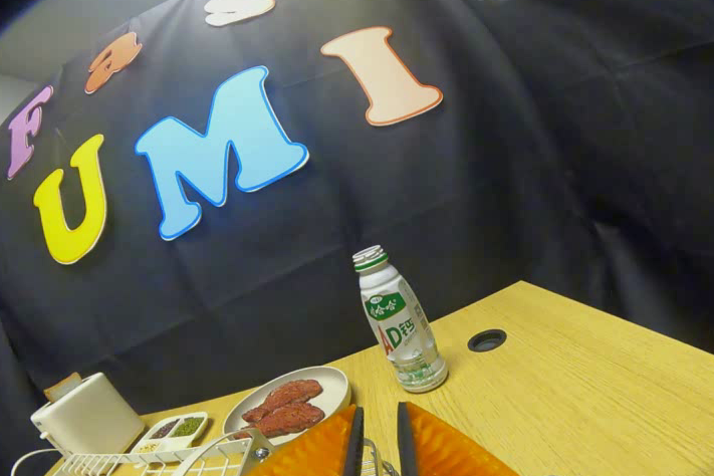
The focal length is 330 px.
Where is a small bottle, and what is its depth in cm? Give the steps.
Location: (401, 320)
Opposite edges: (374, 331), (422, 307)
Span in the image = sqrt((422 - 374)^2 + (331 - 307)^2) = 54 px
Real span ≈ 5.9 cm
Depth = focal length * real span / span in the image = 330 * 5.9 / 54 = 36.1 cm
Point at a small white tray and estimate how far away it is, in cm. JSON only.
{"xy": [176, 430], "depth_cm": 43.7}
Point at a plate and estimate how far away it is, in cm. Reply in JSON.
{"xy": [331, 385], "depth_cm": 45.5}
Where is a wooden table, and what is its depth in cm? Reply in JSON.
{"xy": [634, 407], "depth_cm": 19.4}
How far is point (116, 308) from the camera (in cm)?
56.5
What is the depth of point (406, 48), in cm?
53.2
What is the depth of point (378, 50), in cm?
53.0
